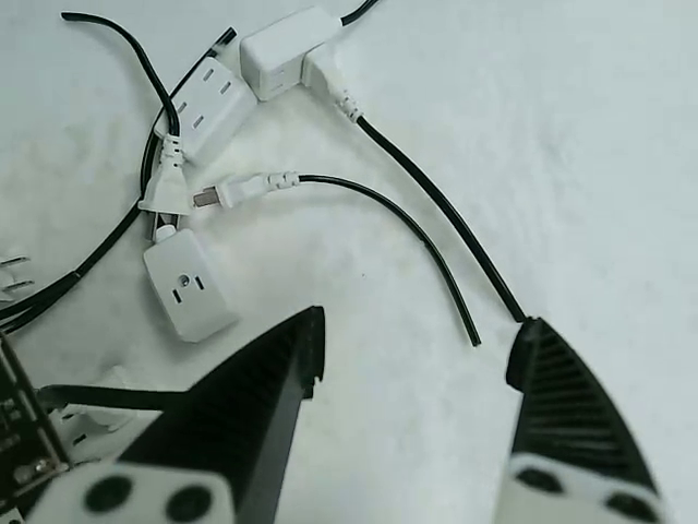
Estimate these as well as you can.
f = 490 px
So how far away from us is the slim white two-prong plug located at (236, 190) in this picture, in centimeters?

~23.4 centimeters

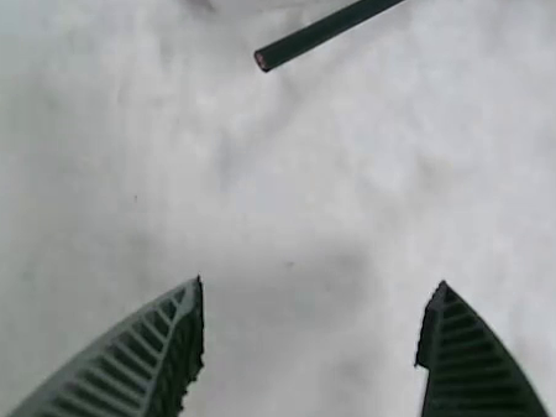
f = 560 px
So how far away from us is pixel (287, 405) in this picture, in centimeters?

~15.0 centimeters

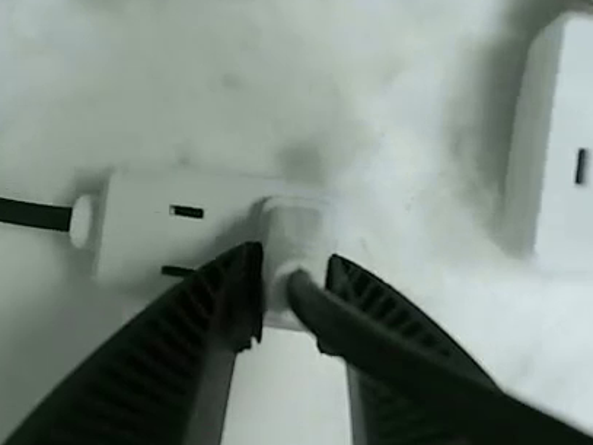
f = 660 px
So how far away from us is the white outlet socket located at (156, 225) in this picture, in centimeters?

~14.0 centimeters

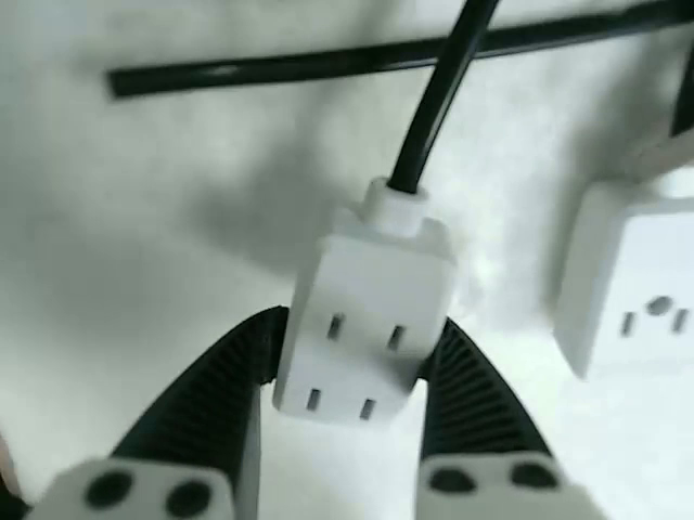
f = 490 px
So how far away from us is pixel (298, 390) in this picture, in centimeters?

~11.0 centimeters

